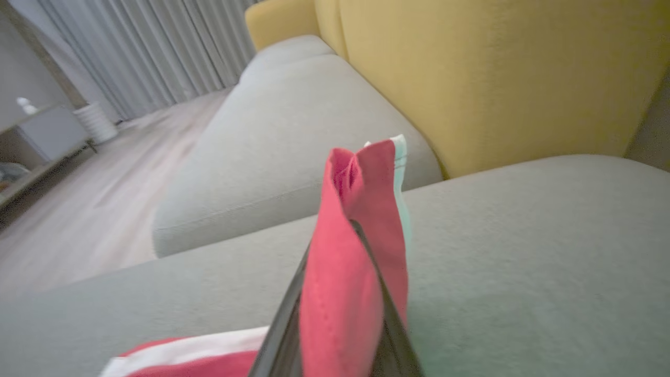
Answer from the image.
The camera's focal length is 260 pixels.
- Please report the distance between the lens and the surface at x=606, y=337.
- 14.8 centimetres
- I'd like the distance from the camera to the surface at x=154, y=116.
- 295.3 centimetres
- What's the depth of the surface at x=451, y=97 in this frame?
- 39.8 centimetres
- Is it more than 50 centimetres from the camera to the surface at x=176, y=295?
- no
- I want to know how far the surface at x=450, y=22 is from the camera.
- 34.9 centimetres
- Please report the distance between the lens and the surface at x=118, y=40.
- 270.0 centimetres
- does the surface at x=307, y=144 sit further than 90 centimetres away from the lens
- no
